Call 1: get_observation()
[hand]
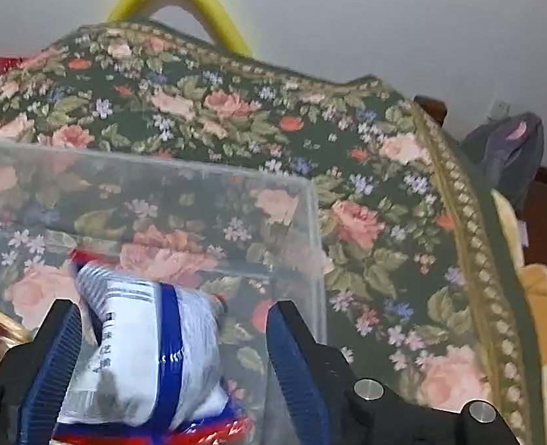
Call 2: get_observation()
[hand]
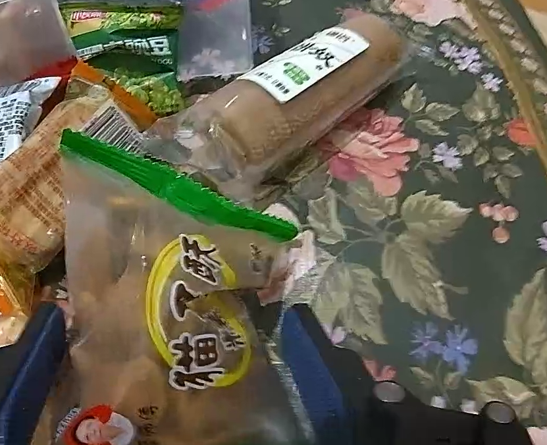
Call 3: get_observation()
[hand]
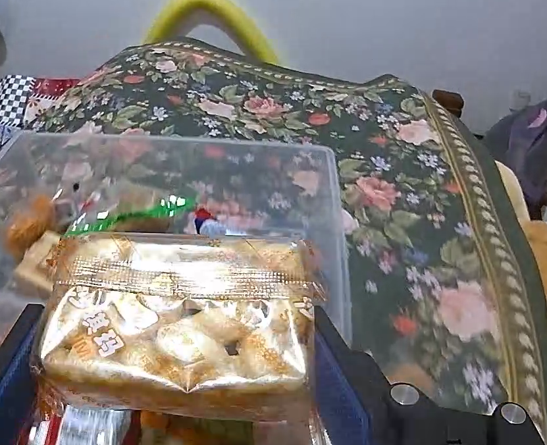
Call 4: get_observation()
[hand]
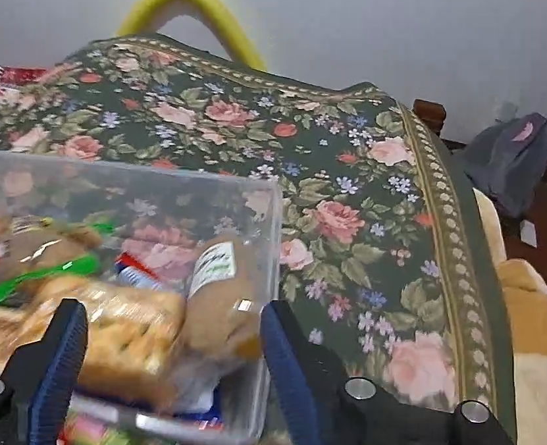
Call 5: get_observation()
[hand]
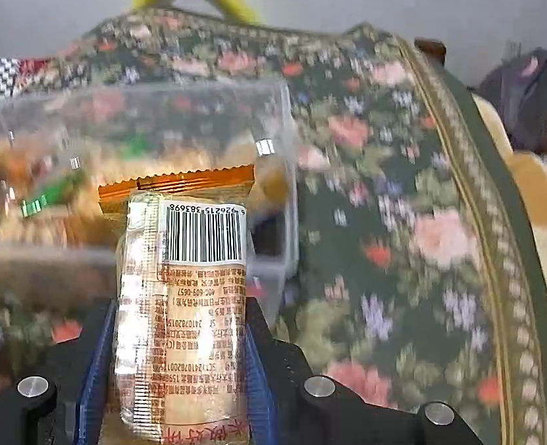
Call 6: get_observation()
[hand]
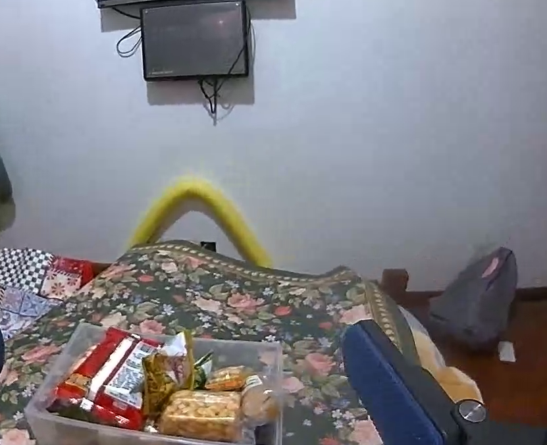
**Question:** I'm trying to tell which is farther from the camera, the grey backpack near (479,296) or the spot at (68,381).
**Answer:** the grey backpack near (479,296)

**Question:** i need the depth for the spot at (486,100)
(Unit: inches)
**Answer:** approximately 57.5 inches

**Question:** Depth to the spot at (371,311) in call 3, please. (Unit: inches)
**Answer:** approximately 11.1 inches

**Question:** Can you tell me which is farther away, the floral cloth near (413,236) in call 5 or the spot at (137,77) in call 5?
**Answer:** the spot at (137,77) in call 5

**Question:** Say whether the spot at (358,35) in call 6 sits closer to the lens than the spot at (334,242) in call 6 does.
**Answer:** yes

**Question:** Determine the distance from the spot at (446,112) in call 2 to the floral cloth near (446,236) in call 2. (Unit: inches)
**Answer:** approximately 2.7 inches

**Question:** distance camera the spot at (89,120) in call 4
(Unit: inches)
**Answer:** approximately 15.6 inches

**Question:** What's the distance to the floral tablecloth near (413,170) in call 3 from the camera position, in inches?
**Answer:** approximately 17.1 inches

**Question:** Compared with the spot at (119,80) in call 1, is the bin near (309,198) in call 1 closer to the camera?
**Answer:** yes

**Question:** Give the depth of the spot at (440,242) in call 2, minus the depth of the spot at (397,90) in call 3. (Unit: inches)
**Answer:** -16.5 inches

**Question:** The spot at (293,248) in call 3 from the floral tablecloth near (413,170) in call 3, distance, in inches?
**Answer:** approximately 14.3 inches

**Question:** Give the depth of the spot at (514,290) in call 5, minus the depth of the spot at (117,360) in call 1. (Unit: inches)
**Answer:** 3.9 inches

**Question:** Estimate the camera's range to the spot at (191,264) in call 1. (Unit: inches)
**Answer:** approximately 10.1 inches

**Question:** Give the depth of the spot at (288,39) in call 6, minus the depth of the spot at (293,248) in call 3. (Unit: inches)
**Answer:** 50.8 inches

